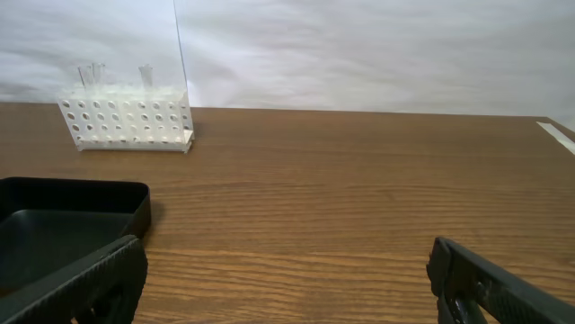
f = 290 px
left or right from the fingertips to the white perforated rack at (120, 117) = Left.
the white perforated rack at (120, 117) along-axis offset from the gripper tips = 31.9 cm.
